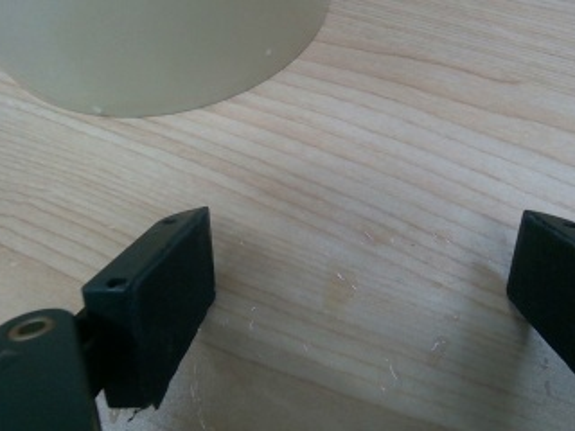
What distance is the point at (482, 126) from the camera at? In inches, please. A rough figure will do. 5in from the camera.
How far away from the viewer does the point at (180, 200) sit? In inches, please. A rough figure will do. Maybe 5in.
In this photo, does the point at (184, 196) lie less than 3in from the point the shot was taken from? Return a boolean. False
